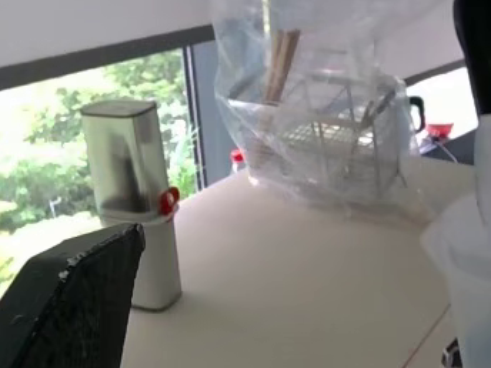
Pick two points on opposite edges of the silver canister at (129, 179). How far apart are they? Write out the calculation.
Actual size ≈ 19.7 cm
Opposite edges: (117, 100), (151, 310)
Size in pixels = √((151 - 117)² + (310 - 100)²) = 213 px
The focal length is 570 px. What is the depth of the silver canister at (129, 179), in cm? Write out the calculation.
Depth = focal length · actual size / size in pixels = 570 · 19.7 / 213 = 52.7 cm
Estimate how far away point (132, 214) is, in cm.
50.6
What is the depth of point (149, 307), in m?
0.532
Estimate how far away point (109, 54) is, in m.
0.866
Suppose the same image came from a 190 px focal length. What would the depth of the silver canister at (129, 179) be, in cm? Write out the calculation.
Depth = focal length · actual size / size in pixels = 190 · 19.7 / 213 = 17.6 cm
